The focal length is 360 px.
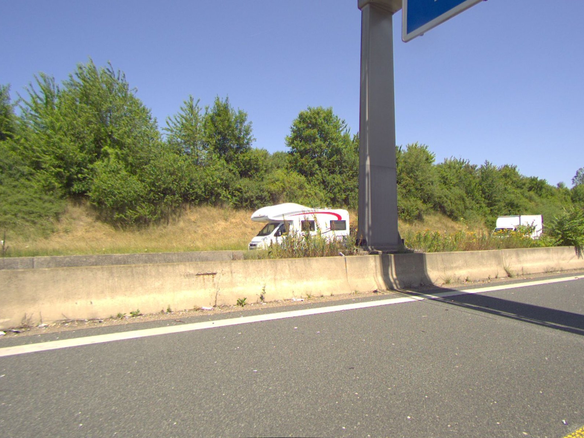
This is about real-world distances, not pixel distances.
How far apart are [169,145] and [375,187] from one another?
3024 centimetres

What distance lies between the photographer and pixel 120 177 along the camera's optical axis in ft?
90.5

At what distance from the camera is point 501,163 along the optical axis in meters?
71.1

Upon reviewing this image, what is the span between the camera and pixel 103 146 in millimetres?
29902

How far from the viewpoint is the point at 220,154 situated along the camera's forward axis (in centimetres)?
3897

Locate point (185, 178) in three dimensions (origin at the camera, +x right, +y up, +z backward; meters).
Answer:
(-9.54, 3.45, -31.96)

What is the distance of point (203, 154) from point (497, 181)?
49323 millimetres

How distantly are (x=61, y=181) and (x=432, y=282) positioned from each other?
96.6 feet

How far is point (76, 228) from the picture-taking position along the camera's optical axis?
998 inches

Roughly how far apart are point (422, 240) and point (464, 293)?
90.4 inches

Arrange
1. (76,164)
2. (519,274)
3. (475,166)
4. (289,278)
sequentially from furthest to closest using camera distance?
(475,166), (76,164), (519,274), (289,278)

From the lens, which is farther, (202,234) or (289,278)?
(202,234)

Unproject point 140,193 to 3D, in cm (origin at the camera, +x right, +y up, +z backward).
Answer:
(-1361, 222, -3199)

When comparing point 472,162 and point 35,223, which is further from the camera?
point 472,162

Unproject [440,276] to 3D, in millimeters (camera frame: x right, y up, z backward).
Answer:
(3800, -1411, -9274)

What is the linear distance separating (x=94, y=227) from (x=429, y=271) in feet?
82.3

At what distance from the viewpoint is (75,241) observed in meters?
21.6

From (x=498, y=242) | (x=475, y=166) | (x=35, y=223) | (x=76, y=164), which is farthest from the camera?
(x=475, y=166)

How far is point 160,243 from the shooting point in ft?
87.2

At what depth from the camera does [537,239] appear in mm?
12656

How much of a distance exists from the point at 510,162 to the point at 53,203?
74544 millimetres

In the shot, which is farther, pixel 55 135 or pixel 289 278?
pixel 55 135

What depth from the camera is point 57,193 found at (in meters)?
27.8
